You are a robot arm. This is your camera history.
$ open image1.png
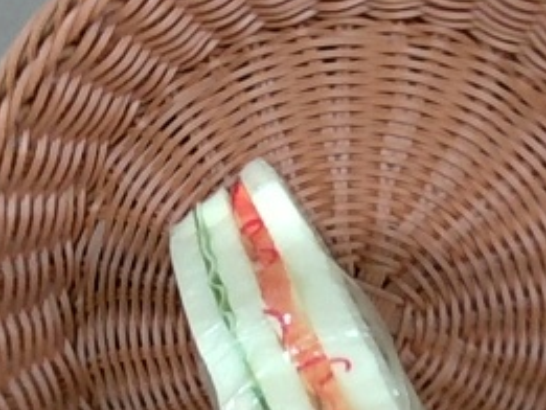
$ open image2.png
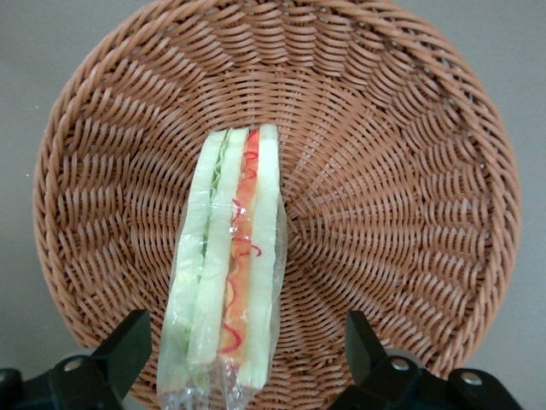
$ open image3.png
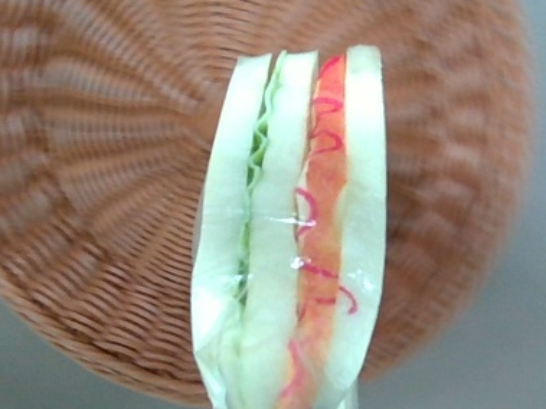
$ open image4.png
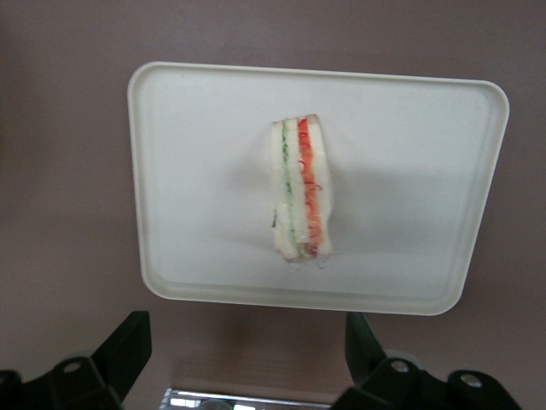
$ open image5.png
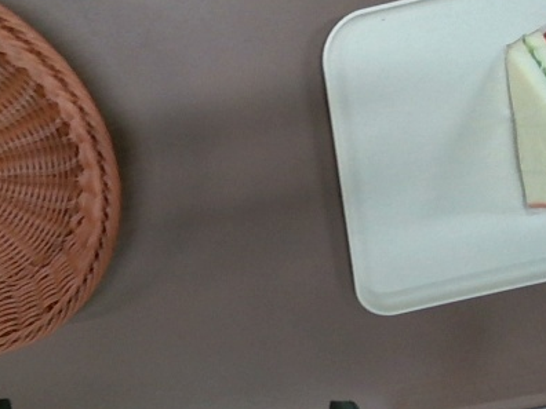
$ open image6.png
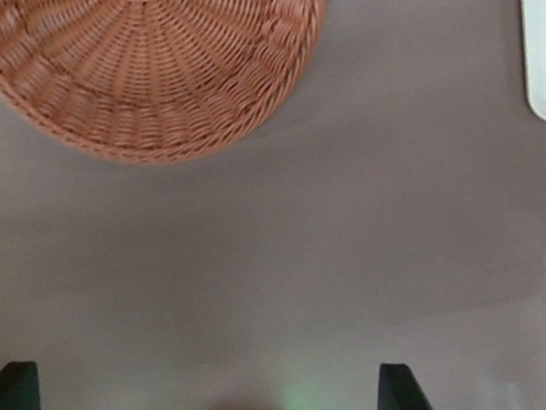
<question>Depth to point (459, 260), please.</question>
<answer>Roughly 62 centimeters from the viewpoint.</answer>
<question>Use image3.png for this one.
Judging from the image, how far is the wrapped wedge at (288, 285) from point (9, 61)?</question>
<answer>About 24 centimeters, straight-line.</answer>
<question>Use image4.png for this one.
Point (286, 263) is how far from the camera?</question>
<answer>I'd say 39 centimeters.</answer>
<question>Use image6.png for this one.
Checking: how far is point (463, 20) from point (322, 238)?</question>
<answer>That's roughly 25 centimeters.</answer>
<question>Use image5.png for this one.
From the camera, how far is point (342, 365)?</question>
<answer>It's about 53 centimeters away.</answer>
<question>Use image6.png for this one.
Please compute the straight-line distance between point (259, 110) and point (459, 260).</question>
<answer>Around 29 centimeters.</answer>
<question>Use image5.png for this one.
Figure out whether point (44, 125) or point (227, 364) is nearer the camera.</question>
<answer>Point (44, 125), by the look of it.</answer>
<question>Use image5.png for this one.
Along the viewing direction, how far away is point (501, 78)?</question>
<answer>I'd say 45 centimeters.</answer>
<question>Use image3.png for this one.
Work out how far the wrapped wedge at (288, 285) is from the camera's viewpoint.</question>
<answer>14 centimeters from the camera.</answer>
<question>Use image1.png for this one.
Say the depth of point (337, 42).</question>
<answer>The depth is 30 centimeters.</answer>
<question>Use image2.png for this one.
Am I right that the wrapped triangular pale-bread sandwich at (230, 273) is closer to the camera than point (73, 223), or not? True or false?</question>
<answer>True</answer>
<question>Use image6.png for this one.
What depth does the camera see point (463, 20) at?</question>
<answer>It's about 51 centimeters away.</answer>
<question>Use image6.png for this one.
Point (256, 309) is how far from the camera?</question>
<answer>Somewhere near 64 centimeters.</answer>
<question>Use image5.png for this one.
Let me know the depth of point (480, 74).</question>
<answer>Close to 45 centimeters.</answer>
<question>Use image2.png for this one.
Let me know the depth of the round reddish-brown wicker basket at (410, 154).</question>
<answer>About 23 centimeters from the camera.</answer>
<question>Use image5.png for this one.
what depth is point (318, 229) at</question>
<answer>Its depth is about 47 centimeters.</answer>
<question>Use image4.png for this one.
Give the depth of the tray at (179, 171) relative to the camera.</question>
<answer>Estimated at 36 centimeters.</answer>
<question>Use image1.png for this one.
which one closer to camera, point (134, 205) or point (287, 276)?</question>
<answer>It's point (287, 276).</answer>
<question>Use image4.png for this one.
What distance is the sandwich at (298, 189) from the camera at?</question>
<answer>Roughly 29 centimeters.</answer>
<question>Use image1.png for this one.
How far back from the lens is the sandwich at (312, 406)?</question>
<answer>The camera is 23 centimeters from the sandwich at (312, 406).</answer>
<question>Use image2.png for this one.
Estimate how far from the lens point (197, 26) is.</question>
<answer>Maybe 19 centimeters.</answer>
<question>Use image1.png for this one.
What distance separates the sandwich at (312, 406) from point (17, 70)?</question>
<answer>Straight line: 14 centimeters.</answer>
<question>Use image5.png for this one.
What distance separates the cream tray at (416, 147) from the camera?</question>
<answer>It's 46 centimeters away.</answer>
